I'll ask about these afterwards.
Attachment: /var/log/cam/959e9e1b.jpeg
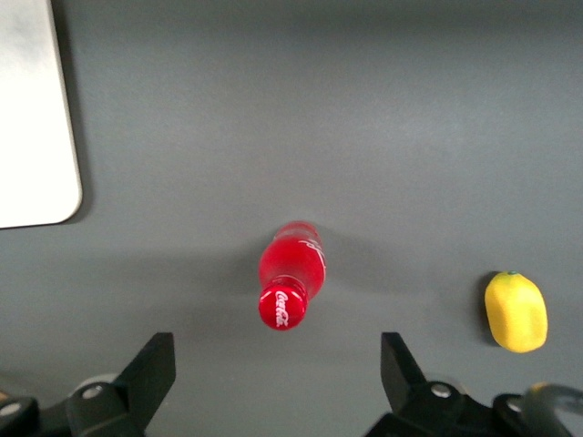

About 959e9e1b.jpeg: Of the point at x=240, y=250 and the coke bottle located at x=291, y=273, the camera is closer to the coke bottle located at x=291, y=273.
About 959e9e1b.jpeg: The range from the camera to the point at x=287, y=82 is 14 inches.
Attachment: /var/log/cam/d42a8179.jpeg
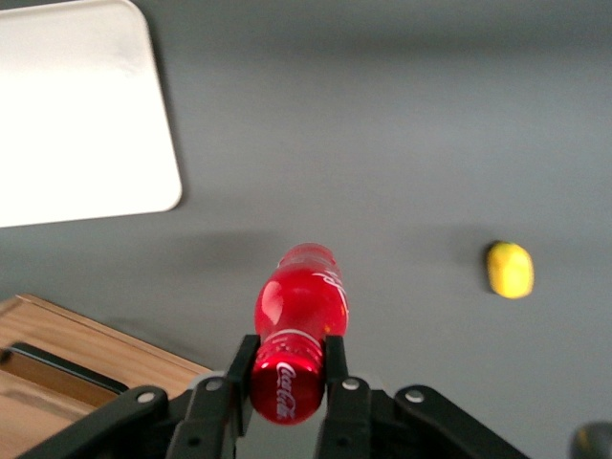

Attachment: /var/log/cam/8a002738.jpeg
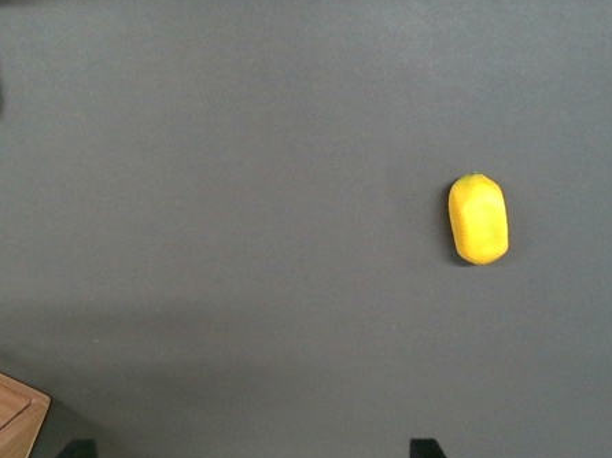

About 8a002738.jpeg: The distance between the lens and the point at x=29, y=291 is 21 inches.
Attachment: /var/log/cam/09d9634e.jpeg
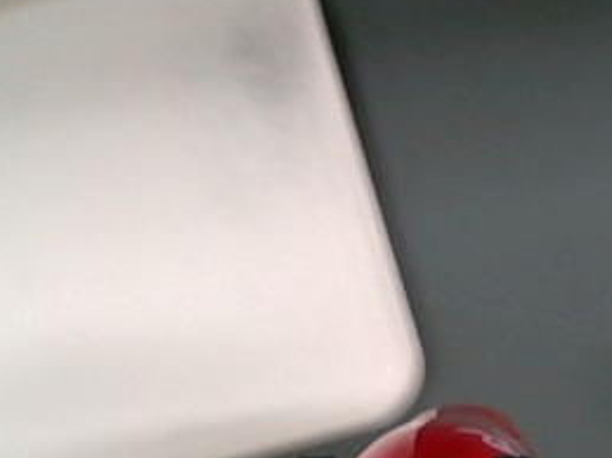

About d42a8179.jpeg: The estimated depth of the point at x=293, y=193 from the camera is 20 inches.
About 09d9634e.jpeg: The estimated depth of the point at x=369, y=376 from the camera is 19 inches.
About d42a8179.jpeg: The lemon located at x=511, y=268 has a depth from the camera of 19 inches.
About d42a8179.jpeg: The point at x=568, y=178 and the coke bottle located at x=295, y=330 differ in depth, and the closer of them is the coke bottle located at x=295, y=330.
